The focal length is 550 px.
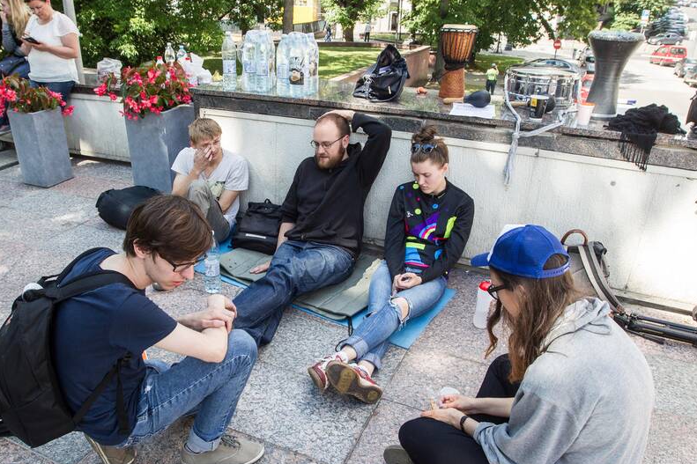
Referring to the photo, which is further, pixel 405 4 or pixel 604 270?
pixel 405 4

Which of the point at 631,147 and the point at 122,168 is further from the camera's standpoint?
the point at 122,168

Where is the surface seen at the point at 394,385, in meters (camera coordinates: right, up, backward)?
(0.27, -0.91, -3.24)

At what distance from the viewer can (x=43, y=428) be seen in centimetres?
193

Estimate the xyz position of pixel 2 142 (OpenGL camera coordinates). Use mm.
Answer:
(-4862, 1261, -7519)

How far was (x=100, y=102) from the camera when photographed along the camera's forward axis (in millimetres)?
6909

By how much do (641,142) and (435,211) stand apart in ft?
4.77

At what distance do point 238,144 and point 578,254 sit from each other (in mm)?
3075

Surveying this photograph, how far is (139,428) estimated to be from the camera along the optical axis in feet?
7.23

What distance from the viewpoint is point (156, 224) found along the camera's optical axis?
1.94 metres

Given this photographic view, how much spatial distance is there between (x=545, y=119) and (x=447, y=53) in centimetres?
107

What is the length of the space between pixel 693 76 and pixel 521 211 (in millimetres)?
33748

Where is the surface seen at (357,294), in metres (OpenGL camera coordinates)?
(0.06, -0.47, -4.13)

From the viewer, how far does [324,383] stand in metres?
3.01

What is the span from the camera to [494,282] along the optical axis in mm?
2082

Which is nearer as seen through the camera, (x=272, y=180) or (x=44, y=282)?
(x=44, y=282)

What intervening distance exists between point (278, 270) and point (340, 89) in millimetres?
2192

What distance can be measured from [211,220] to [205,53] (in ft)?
31.7

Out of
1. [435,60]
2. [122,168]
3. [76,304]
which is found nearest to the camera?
[76,304]

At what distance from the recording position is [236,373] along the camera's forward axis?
7.84 ft

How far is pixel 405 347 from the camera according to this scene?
360 cm

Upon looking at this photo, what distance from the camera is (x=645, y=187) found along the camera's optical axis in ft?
13.2

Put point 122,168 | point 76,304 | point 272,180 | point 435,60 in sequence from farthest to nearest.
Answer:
1. point 435,60
2. point 122,168
3. point 272,180
4. point 76,304
